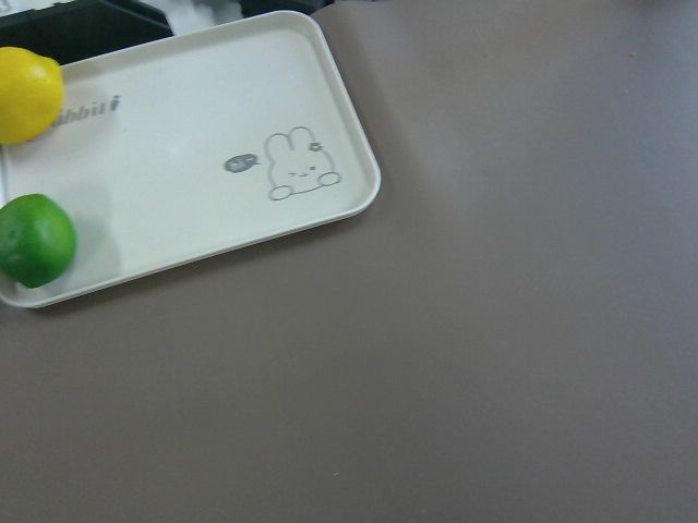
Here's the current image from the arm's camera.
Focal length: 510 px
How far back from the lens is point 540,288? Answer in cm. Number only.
37.8

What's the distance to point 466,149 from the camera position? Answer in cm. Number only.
42.4

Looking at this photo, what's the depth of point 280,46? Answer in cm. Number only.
46.7

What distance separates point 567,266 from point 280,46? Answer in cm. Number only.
31.6

